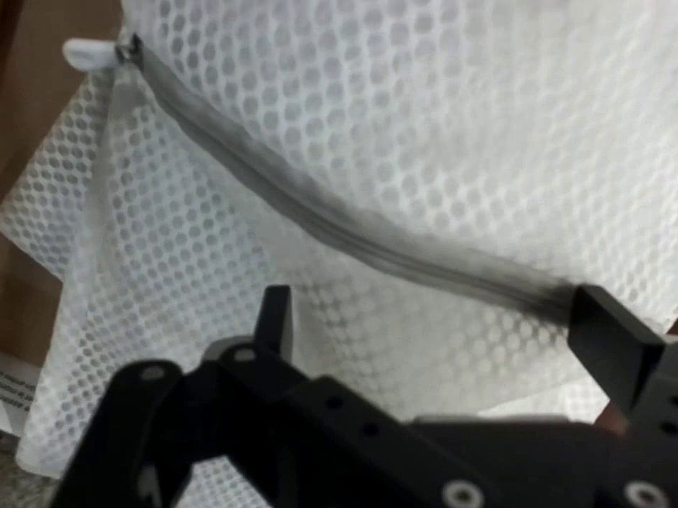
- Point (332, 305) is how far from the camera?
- 0.155 m.
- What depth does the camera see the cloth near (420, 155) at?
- 0.140 m, roughly.
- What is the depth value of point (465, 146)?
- Roughly 0.142 m from the viewpoint.
